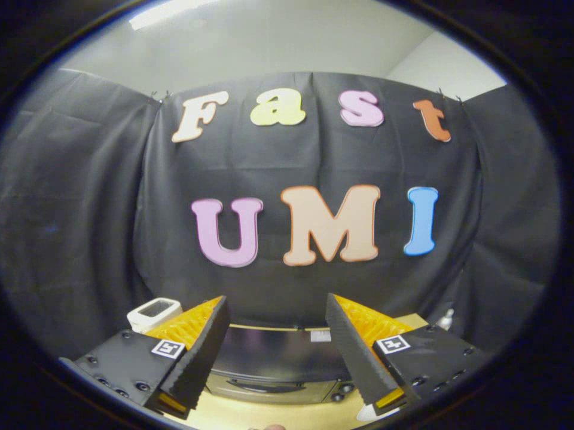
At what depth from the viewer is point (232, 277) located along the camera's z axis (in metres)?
0.708

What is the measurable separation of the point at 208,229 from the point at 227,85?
2.607ft

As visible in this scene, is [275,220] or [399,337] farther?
[275,220]

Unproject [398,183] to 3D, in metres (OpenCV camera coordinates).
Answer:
(0.430, -0.145, 0.660)

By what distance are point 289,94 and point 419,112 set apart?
62.0cm

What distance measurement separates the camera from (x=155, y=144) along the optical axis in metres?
0.726

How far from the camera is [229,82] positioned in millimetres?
713

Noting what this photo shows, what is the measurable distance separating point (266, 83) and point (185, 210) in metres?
0.750

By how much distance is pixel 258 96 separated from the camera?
0.699 m

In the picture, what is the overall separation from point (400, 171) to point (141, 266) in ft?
4.083

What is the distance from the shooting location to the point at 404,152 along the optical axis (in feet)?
2.145

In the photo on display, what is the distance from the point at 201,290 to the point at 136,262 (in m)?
0.378

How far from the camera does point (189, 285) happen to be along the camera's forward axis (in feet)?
2.369

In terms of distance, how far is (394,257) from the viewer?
664 mm

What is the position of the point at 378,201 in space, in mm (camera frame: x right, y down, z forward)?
(336, -59, 666)

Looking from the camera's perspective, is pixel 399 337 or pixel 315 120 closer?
pixel 399 337

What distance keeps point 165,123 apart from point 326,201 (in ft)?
2.860

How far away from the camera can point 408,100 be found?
0.640 meters

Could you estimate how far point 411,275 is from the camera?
0.659m

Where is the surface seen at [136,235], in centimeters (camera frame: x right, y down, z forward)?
(-70.6, 9.9, 71.5)
